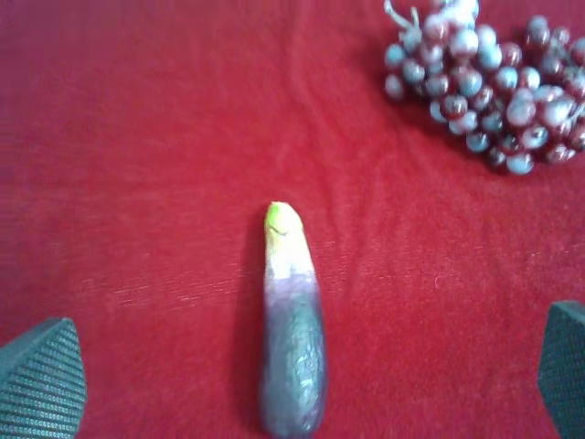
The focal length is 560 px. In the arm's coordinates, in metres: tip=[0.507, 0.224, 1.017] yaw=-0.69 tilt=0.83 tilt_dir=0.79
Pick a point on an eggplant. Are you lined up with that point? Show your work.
Eggplant: pixel (293, 386)
Going straight down, the gripper lands at: (265, 424)
Gap right in the picture ≈ 0.017 m
Gap up in the picture ≈ 0.020 m
Picture right, in the arm's axes = (cos(yaw), sin(yaw)) = (cos(-0.69), sin(-0.69)) = (0.771, -0.637)
Picture up, in the arm's axes = (-sin(yaw), cos(yaw)) = (0.637, 0.771)
Move = gap right × picture right + gap up × picture up = 0.017 × (0.771, -0.637) + 0.020 × (0.637, 0.771) = (0.026, 0.005) m
New position = tip + move = (0.507, 0.224) + (0.026, 0.005) = (0.533, 0.229) m
Distance to move = √(0.026² + 0.005²) = 0.026 m
Lined up (within 0.02 m)? 0.026 ≥ 0.02, so no
